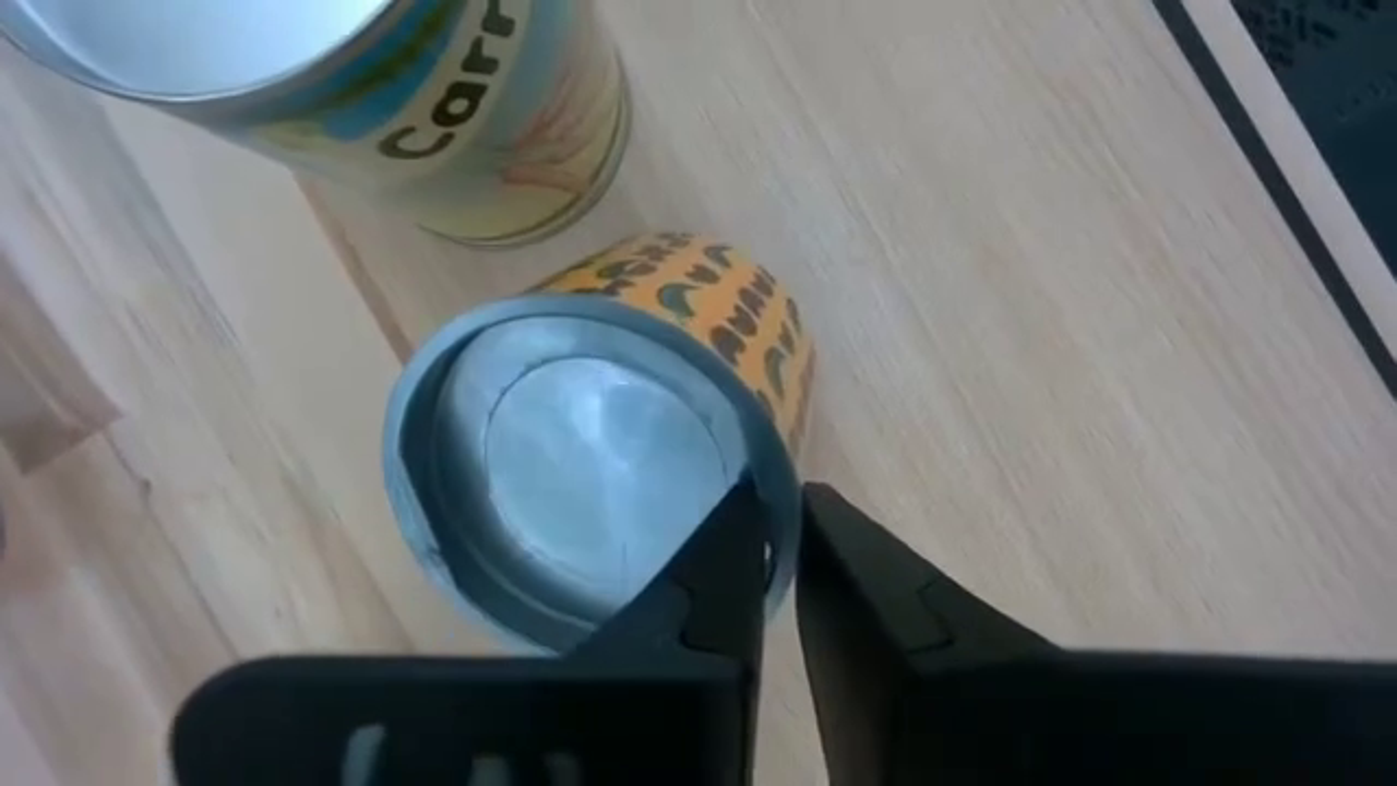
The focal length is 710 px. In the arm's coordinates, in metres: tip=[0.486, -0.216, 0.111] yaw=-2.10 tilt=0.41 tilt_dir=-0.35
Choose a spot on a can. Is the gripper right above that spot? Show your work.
Can: at (444, 101)
Where the gripper would land: (771, 490)
Gap right in the picture ≈ -0.048 m
Gap up in the picture ≈ 0.060 m
Picture right, in the arm's axes = (cos(yaw), sin(yaw)) = (cos(-2.10), sin(-2.10)) = (-0.505, -0.863)
Picture up, in the arm's axes = (-sin(yaw), cos(yaw)) = (0.863, -0.505)
Move = gap right × picture right + gap up × picture up = -0.048 × (-0.505, -0.863) + 0.060 × (0.863, -0.505) = (0.076, 0.011) m
Goal = tip + move = (0.486, -0.216) + (0.076, 0.011) = (0.562, -0.205) m
Length of the move = √(0.076² + 0.011²) = 0.077 m
Lined up (within 0.02 m)? 0.077 ≥ 0.02, so no
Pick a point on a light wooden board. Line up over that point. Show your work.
Light wooden board: at (1107, 415)
Where the gripper would land: (771, 490)
Gap right in the picture ≈ 0.078 m
Gap up in the picture ≈ 0.018 m
Picture right, in the arm's axes = (cos(yaw), sin(yaw)) = (cos(-2.10), sin(-2.10)) = (-0.505, -0.863)
Picture up, in the arm's axes = (-sin(yaw), cos(yaw)) = (0.863, -0.505)
Move = gap right × picture right + gap up × picture up = 0.078 × (-0.505, -0.863) + 0.018 × (0.863, -0.505) = (-0.024, -0.076) m
Goal = tip + move = (0.486, -0.216) + (-0.024, -0.076) = (0.462, -0.292) m
Length of the move = √((-0.024)² + (-0.076)²) = 0.080 m
Lined up already (within 0.02 m)? 0.080 ≥ 0.02, so no
